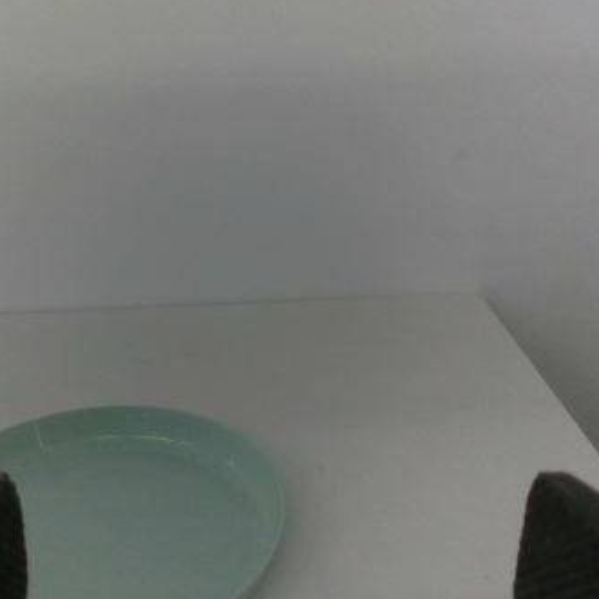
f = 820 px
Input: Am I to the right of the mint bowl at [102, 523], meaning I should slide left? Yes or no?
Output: yes
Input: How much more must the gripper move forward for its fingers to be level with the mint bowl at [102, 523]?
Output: 24.9 cm
